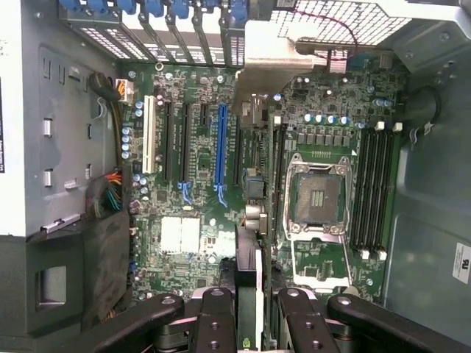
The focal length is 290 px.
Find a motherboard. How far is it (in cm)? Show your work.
Pixel: (202, 165)
Edges: (133, 178), (394, 177)
Size in pixels = sqrt((394 - 133)**2 + (178 - 177)**2) = 261 px
Actual size ~ 30.2 cm
Distance from the camera = focal length * actual size / size in pixels = 290 * 30.2 / 261 = 33.6 cm
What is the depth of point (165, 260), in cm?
34.9
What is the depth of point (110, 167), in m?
0.324
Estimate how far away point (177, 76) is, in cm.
32.7
